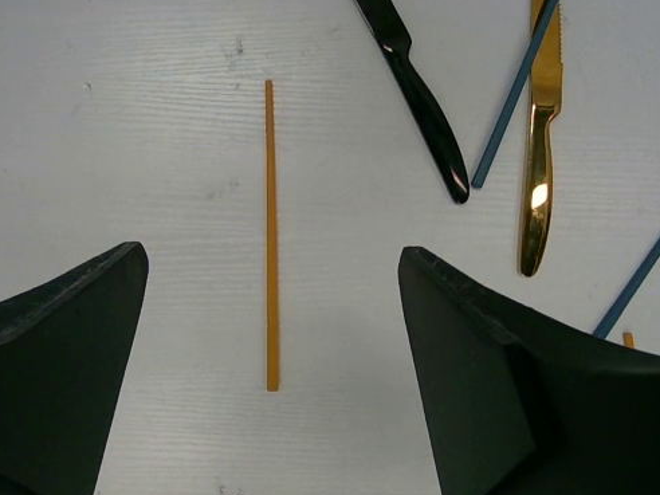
Input: To swap the blue chopstick located at (x=513, y=99) and the orange chopstick located at (x=274, y=376), which way should someone at the camera slide the blue chopstick located at (x=513, y=99), left or right?
[1] left
[2] right
Output: 1
Input: To slide the gold knife located at (x=545, y=81) horizontally in the image until it touches the black knife located at (x=384, y=20), which way does the gold knife located at (x=545, y=81) move, right or left?
[1] left
[2] right
Output: 1
Input: Suppose someone exchanges the positions of the black knife located at (x=384, y=20) and the blue chopstick located at (x=513, y=99); where would the black knife located at (x=384, y=20) sit relative to the blue chopstick located at (x=513, y=99) in the photo, left or right?
[1] left
[2] right
Output: 2
Input: Someone named the side of the gold knife located at (x=545, y=81) that the orange chopstick located at (x=274, y=376) is on and got it wrong. Which side did they name, right or left?
[1] left
[2] right
Output: 2
